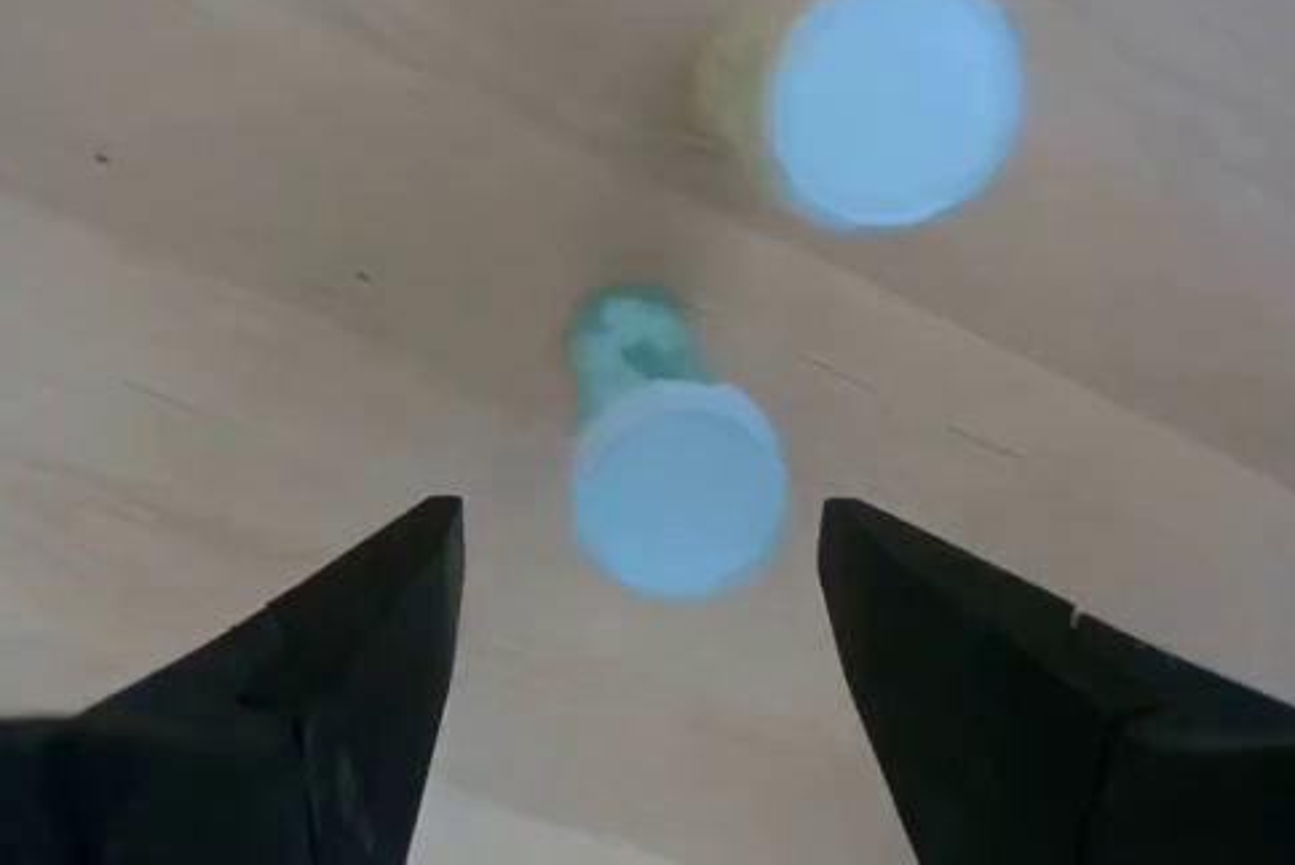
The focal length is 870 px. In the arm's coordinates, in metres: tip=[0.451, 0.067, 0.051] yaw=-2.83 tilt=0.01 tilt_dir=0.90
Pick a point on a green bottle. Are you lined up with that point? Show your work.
Green bottle: pixel (664, 448)
Spot straight below the gripper: (662, 521)
Gap right in the picture ≈ 0.000 m
Gap up in the picture ≈ 0.014 m
Picture right, in the arm's axes = (cos(yaw), sin(yaw)) = (cos(-2.83), sin(-2.83)) = (-0.952, -0.307)
Picture up, in the arm's axes = (-sin(yaw), cos(yaw)) = (0.307, -0.952)
Move = gap right × picture right + gap up × picture up = 0.000 × (-0.952, -0.307) + 0.014 × (0.307, -0.952) = (0.004, -0.013) m
Goal = tip + move = (0.451, 0.067) + (0.004, -0.013) = (0.455, 0.054) m
Distance to move = √(0.004² + (-0.013)²) = 0.014 m
Lined up (within 0.02 m)? 0.014 < 0.02, so yes
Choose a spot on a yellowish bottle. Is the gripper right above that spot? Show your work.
Yellowish bottle: pixel (873, 97)
Spot straight below the gripper: (662, 521)
Gap right in the picture ≈ 0.019 m
Gap up in the picture ≈ 0.052 m
Picture right, in the arm's axes = (cos(yaw), sin(yaw)) = (cos(-2.83), sin(-2.83)) = (-0.952, -0.307)
Picture up, in the arm's axes = (-sin(yaw), cos(yaw)) = (0.307, -0.952)
Move = gap right × picture right + gap up × picture up = 0.019 × (-0.952, -0.307) + 0.052 × (0.307, -0.952) = (-0.002, -0.055) m
Goal = tip + move = (0.451, 0.067) + (-0.002, -0.055) = (0.449, 0.012) m
Distance to move = √((-0.002)² + (-0.055)²) = 0.055 m
Lined up (within 0.02 m)? 0.055 ≥ 0.02, so no
